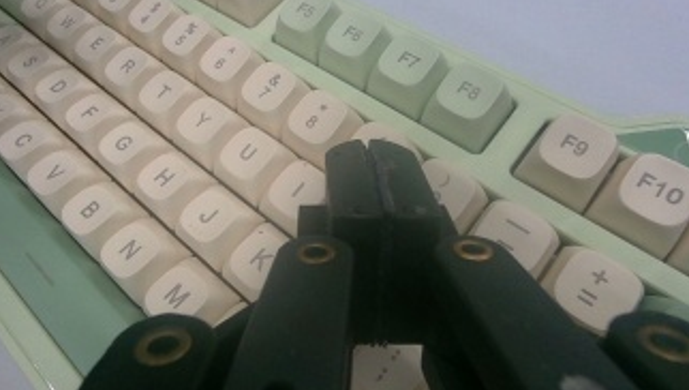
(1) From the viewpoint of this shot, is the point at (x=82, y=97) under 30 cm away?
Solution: Yes.
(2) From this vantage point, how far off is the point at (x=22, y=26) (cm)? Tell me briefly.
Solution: The point at (x=22, y=26) appears at a camera distance of 16.9 cm.
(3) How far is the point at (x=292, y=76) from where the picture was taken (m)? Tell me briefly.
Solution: In this image, the depth of the point at (x=292, y=76) is roughly 0.130 m.
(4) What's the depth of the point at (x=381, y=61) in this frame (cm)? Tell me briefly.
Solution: From the lens, the point at (x=381, y=61) is about 12.6 cm away.
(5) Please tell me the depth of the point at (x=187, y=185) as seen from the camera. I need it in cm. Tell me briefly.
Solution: The camera sees the point at (x=187, y=185) at a depth of 12.3 cm.
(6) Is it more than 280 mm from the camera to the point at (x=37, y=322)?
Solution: No.
